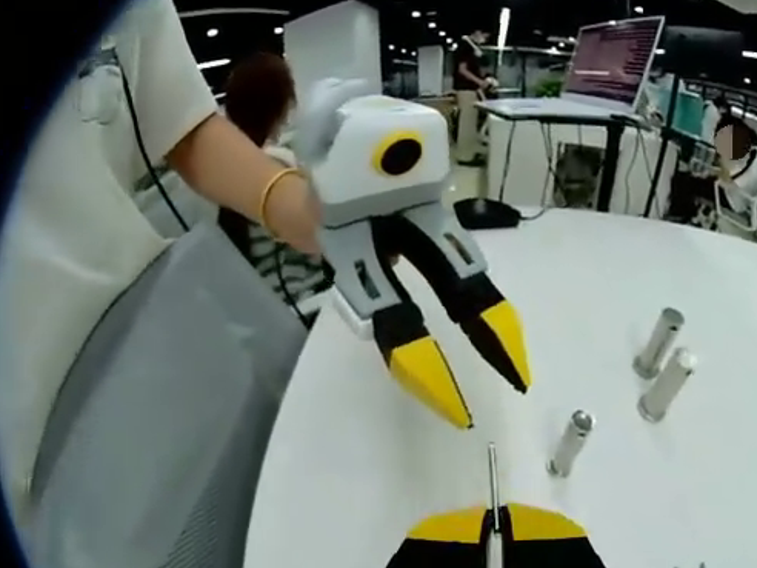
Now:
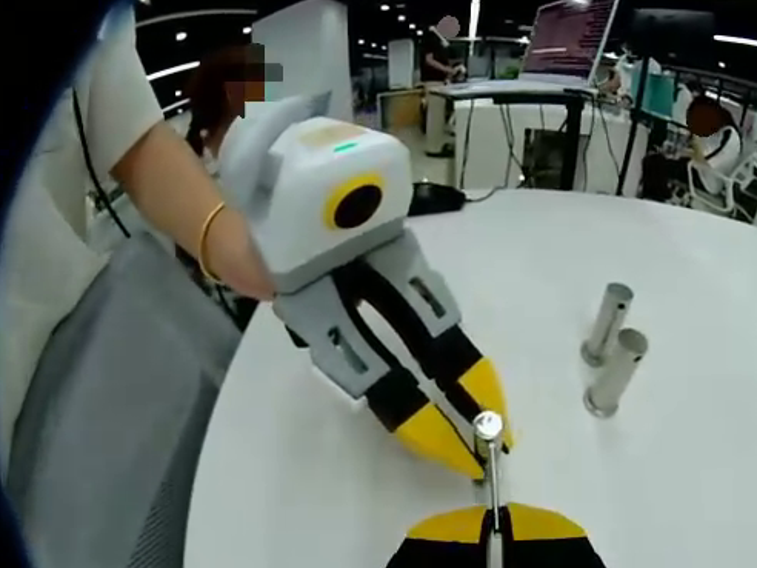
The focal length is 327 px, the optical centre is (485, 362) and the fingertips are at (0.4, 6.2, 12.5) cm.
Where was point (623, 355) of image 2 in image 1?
[674, 368]
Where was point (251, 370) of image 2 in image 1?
[315, 371]
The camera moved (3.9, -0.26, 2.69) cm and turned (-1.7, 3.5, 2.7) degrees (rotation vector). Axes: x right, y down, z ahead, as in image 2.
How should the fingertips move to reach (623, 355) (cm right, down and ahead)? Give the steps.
Match in image 1: (674, 368)
Lens distortion: too large to triangulate
Depth ≈ 17.0 cm
Right of the camera ≈ 7.6 cm
Down from the camera ≈ -0.4 cm
Offset = (right, down, depth) - fingertips = (7.6, -0.4, 17.0) - (0.4, 6.2, 12.5) = (7.2, -6.6, 4.5) cm
Would the fingertips close on that exact spot? no
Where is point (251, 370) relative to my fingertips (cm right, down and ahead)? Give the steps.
Match in image 1: (315, 371)
Lens distortion: too large to triangulate
Depth ≈ 23.1 cm
Right of the camera ≈ -20.3 cm
Down from the camera ≈ 0.7 cm
Offset = (right, down, depth) - fingertips = (-20.3, 0.7, 23.1) - (0.4, 6.2, 12.5) = (-20.7, -5.5, 10.6) cm
Would the fingertips close on that exact spot? no
